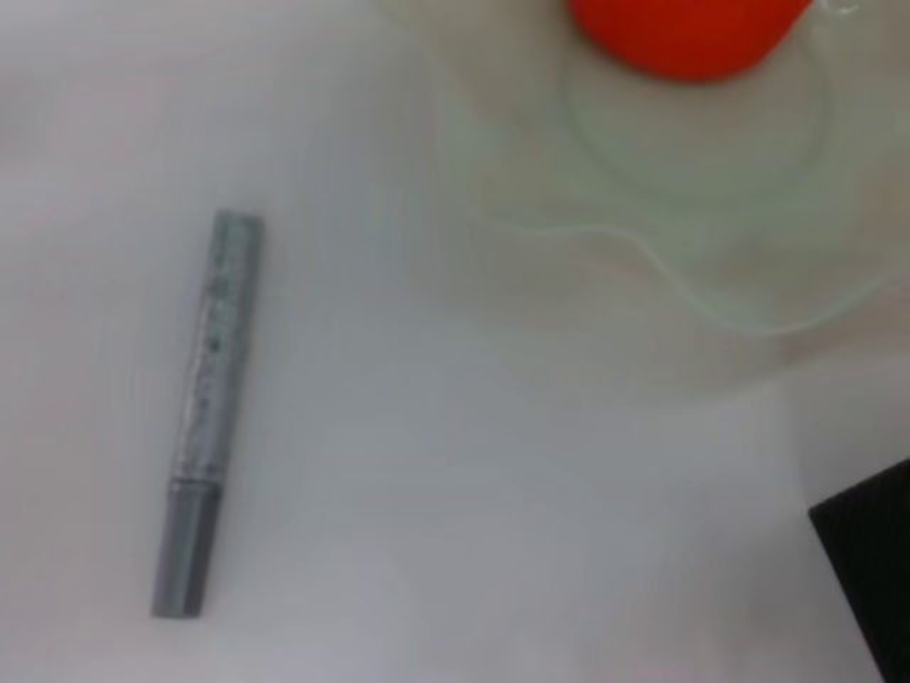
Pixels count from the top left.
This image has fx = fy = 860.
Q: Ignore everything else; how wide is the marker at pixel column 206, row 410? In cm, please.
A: about 1.3 centimeters
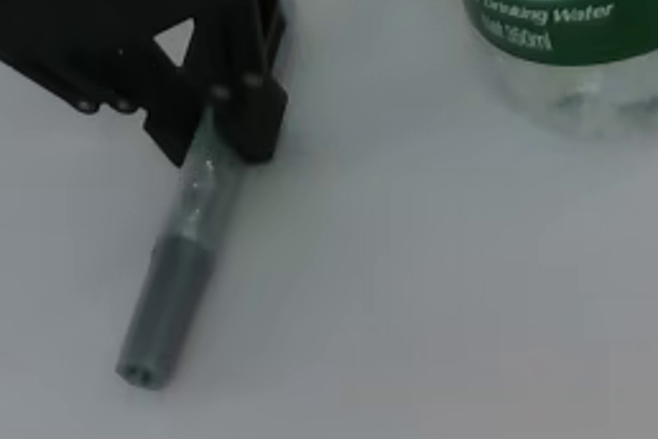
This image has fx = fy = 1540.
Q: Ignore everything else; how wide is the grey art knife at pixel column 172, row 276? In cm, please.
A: about 1.3 centimeters
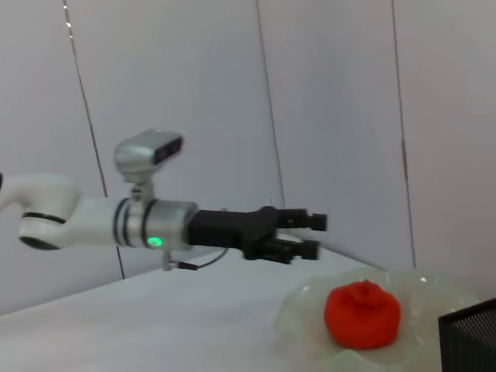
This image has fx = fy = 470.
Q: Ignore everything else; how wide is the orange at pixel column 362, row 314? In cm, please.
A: about 8.3 centimeters
